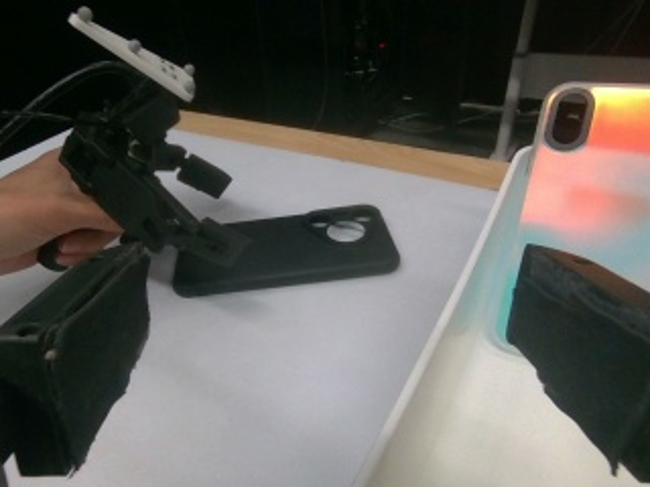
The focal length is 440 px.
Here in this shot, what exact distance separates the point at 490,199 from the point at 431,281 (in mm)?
120

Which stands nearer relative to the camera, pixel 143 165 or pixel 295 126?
pixel 143 165

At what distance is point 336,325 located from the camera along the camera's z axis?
0.28 m

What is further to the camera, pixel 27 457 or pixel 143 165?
pixel 143 165

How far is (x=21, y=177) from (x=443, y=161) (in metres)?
0.40

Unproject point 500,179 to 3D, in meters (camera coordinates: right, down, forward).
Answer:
(0.173, -0.064, 0.456)

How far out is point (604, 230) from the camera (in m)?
0.24

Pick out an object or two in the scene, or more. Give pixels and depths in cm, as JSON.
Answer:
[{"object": "teal-to-orange sheen", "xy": [612, 191], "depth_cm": 23.8}, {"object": "tray", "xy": [451, 305], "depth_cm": 16.1}, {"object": "black case", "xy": [291, 260], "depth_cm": 32.0}]

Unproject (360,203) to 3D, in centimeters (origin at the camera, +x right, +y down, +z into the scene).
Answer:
(3.0, -3.5, 39.7)

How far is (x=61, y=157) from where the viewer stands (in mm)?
242

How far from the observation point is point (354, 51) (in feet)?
5.93

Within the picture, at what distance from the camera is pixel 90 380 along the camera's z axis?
0.07 meters

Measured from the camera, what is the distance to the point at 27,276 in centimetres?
33.5

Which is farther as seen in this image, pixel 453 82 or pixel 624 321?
pixel 453 82

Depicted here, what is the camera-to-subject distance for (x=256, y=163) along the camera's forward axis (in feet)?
1.55

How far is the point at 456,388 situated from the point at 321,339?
82 millimetres

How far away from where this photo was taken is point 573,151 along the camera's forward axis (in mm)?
241
